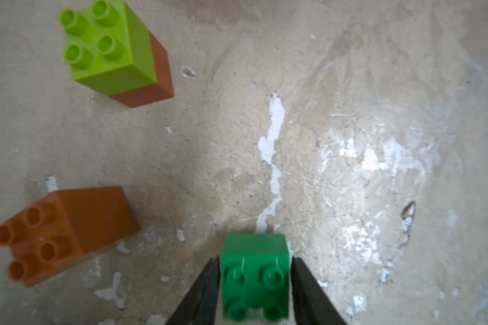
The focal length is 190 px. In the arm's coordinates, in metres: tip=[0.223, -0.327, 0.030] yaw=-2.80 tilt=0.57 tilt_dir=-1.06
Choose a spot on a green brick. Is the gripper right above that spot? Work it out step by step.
Green brick: pixel (255, 277)
Spot straight below the gripper: (257, 269)
Offset right in the image ≈ 0.000 m
Offset up in the image ≈ 0.001 m
Image right, in the arm's axes = (cos(yaw), sin(yaw)) = (cos(-2.80), sin(-2.80)) = (-0.942, -0.335)
Image up, in the arm's axes = (-sin(yaw), cos(yaw)) = (0.335, -0.942)
Move = offset right × image right + offset up × image up = 0.000 × (-0.942, -0.335) + 0.001 × (0.335, -0.942) = (0.000, -0.001) m
Target = tip + move = (0.223, -0.327) + (0.000, -0.001) = (0.223, -0.328) m
Length of the move = √(0.000² + (-0.001)²) = 0.001 m
Lined up (within 0.02 m)? 0.001 < 0.02, so yes
